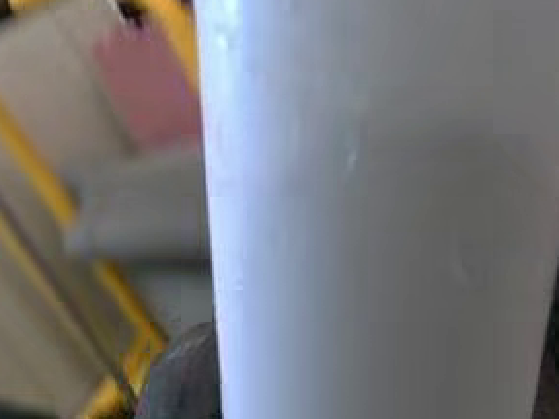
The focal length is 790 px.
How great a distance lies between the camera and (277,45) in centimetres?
5.7

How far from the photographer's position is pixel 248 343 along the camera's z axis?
0.198 ft

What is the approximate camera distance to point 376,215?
5.9cm

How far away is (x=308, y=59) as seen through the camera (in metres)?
0.057

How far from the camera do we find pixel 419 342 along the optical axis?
0.060m

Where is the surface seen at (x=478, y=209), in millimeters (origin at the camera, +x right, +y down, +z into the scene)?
(15, 0, 60)

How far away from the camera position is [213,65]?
0.207ft

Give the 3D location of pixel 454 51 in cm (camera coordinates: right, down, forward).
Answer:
(1.2, -1.1, 5.5)

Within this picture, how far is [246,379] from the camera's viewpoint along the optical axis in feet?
0.197

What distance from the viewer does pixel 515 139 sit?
0.195 feet

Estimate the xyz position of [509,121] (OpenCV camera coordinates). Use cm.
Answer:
(1.7, -0.6, 5.9)

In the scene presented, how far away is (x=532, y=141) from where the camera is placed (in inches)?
2.37
